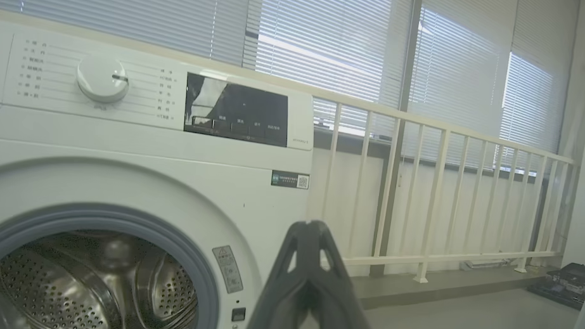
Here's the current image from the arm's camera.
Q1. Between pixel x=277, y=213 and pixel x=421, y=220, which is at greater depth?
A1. pixel x=421, y=220

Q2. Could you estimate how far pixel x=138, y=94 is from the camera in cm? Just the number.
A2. 40.6

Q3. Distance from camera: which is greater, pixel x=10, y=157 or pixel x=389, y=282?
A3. pixel x=389, y=282

